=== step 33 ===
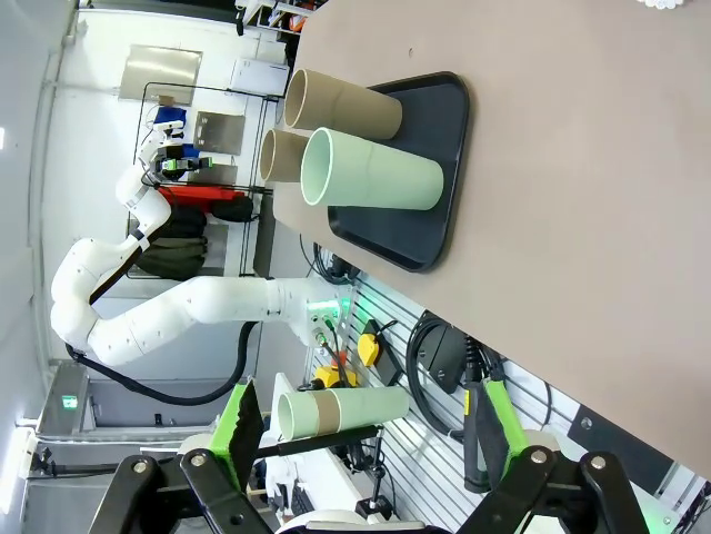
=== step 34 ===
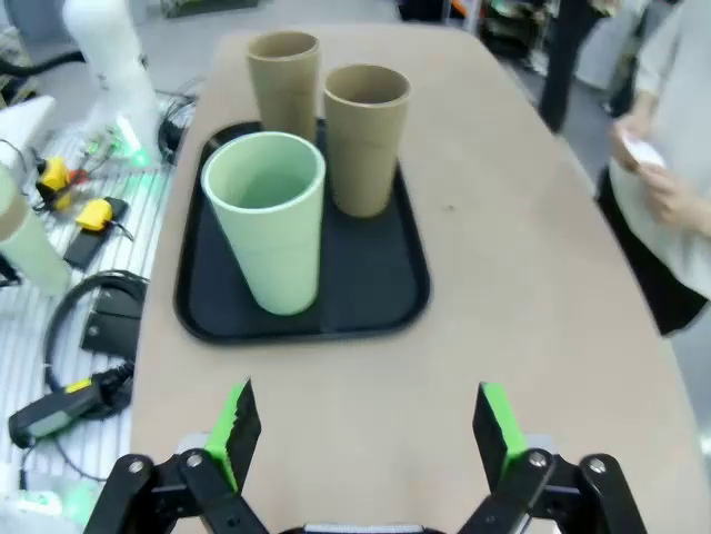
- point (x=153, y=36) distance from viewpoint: 259 cm
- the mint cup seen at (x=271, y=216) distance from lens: 26 cm
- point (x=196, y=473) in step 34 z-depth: 9 cm
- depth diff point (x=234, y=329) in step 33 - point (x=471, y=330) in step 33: 374 cm
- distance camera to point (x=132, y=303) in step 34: 53 cm
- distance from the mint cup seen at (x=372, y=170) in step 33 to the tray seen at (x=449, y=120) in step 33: 14 cm
